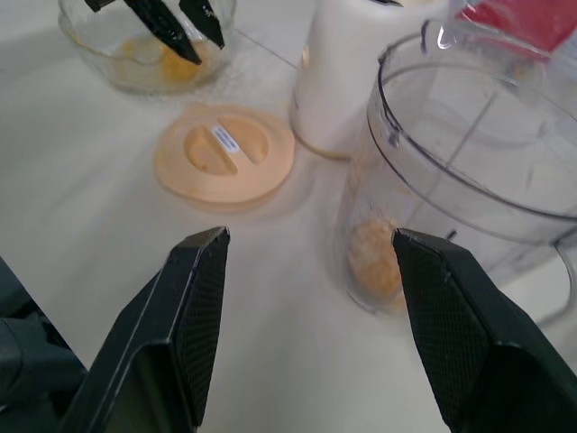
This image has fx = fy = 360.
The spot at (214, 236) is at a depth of 3.4 inches.
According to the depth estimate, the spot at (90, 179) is 13.2 inches from the camera.
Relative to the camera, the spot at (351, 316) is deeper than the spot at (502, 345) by 8.8 inches.
